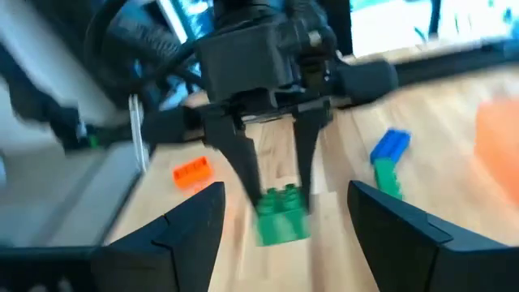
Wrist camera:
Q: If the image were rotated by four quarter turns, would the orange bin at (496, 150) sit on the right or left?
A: Right
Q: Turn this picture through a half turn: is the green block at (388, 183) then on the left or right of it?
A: Left
